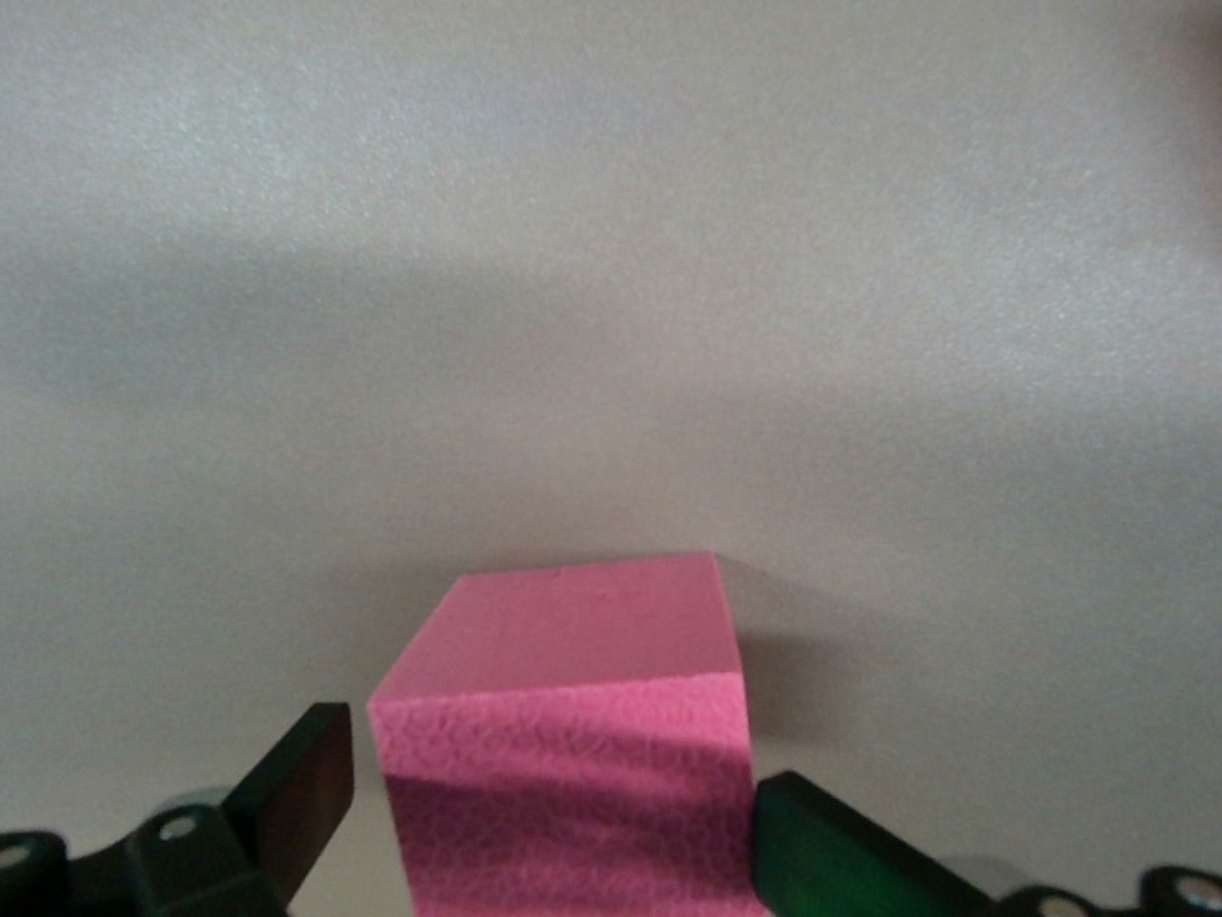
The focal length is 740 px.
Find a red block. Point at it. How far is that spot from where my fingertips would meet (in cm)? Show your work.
Where the fingertips would meet: at (570, 746), depth ≈ 16.4 cm
Red block: at (562, 747), depth ≈ 11.3 cm
Ahead = object depth − fingertip depth = 11.3 − 16.4 = -5.1 cm
Right of the fingertips ≈ 0.2 cm
Down from the fingertips ≈ -1.9 cm
Distance = √(ahead² + right² + down²) = √((-5.1)² + 0.2² + (-1.9)²) = 5.4 cm
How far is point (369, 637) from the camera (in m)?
0.18
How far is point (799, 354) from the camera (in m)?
0.16
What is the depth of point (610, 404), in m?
0.16
